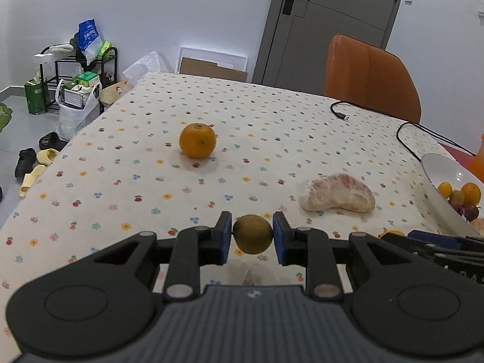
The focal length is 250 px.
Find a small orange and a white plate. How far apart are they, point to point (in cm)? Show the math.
Small orange: at (197, 138), depth ≈ 24.7 cm
White plate: at (439, 169), depth ≈ 33.4 cm
Difference in the image plane ≈ 36.7 cm
Depth difference = 33.4 - 24.7 = 8.7 cm
Straight-line distance = √(difference in the image plane² + depth difference²) = √(36.7² + 8.7²) = 37.7 cm
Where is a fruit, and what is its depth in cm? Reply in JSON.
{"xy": [444, 189], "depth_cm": 28.7}
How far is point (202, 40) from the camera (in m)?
1.526
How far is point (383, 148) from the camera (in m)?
0.396
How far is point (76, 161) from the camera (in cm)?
20.9
